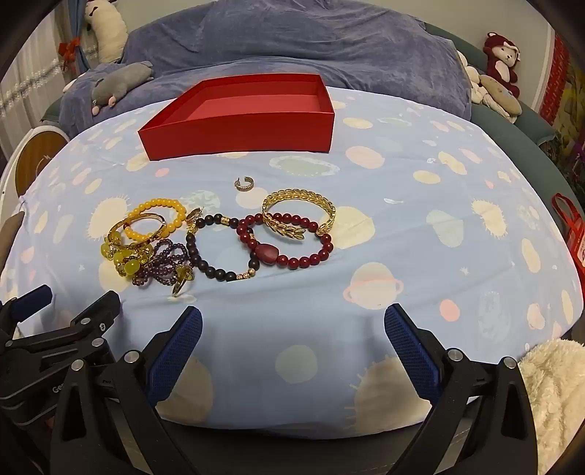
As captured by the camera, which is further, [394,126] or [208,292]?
[394,126]

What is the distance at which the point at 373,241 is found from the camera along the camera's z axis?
0.560 feet

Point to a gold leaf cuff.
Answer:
(303, 212)

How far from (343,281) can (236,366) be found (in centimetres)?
8.9

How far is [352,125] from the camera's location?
0.297 meters

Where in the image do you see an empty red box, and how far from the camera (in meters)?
[248, 128], 0.220 meters

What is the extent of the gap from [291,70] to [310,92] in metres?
0.560

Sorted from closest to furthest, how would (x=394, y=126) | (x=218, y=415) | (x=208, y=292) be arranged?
(x=218, y=415)
(x=208, y=292)
(x=394, y=126)

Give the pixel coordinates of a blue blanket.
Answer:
[292,39]

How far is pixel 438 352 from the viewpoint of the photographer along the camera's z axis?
6.8cm

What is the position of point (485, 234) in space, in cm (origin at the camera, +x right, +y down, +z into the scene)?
(20.7, -1.3, 17.9)

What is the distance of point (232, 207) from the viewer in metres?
0.192

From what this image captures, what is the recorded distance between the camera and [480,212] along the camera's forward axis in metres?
0.198

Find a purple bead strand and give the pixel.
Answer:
[164,266]

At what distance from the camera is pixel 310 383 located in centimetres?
11.2

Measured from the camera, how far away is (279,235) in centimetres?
17.5

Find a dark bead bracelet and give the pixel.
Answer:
(215,252)

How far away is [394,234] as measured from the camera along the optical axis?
0.574ft

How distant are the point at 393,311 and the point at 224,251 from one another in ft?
0.405

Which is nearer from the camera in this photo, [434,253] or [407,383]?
[407,383]

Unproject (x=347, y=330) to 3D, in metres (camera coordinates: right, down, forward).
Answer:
(0.034, 0.052, 0.131)

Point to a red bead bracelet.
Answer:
(292,240)

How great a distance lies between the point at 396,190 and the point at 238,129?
7.08 inches
